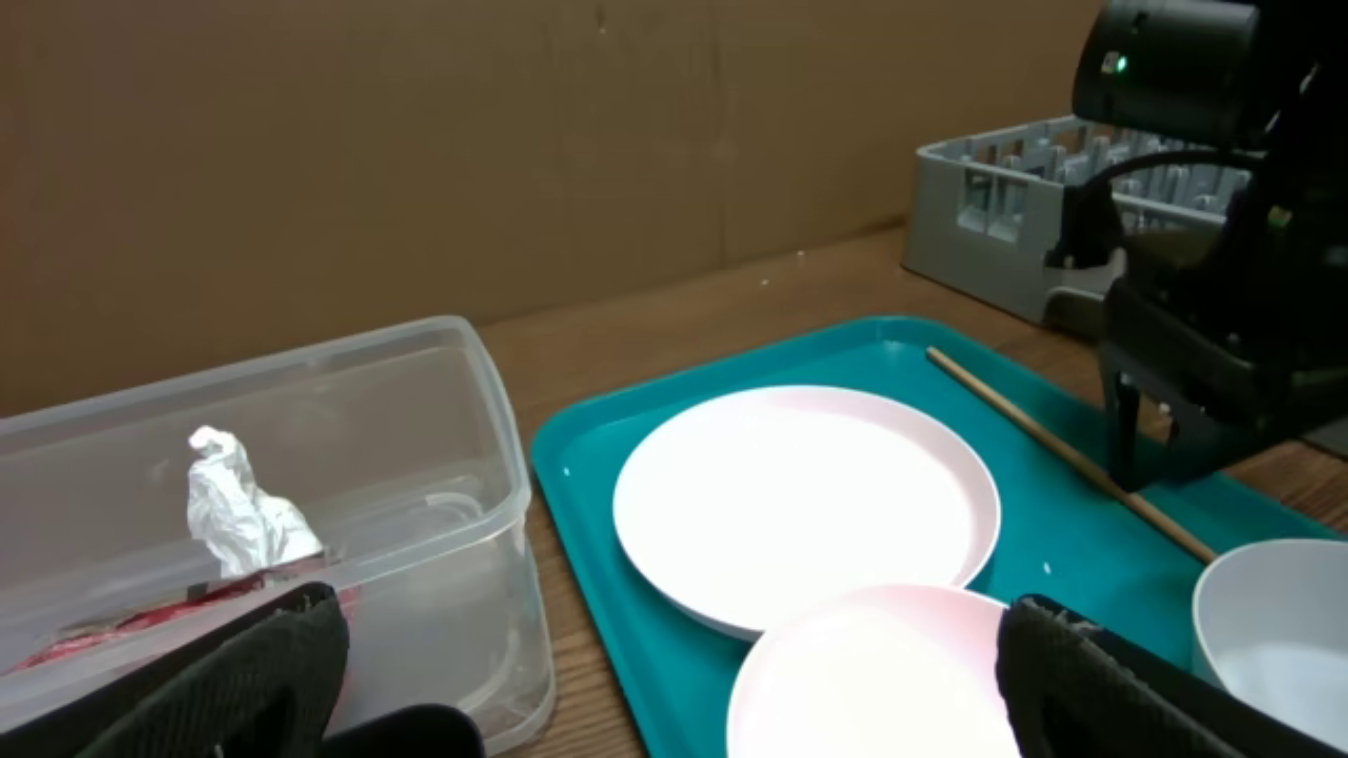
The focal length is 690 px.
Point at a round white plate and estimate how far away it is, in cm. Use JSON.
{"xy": [803, 493], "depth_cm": 36.0}
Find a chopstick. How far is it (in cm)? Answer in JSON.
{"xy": [1068, 453], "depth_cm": 36.7}
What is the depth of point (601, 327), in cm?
58.2
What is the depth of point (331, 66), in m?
0.48
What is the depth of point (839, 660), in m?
0.24
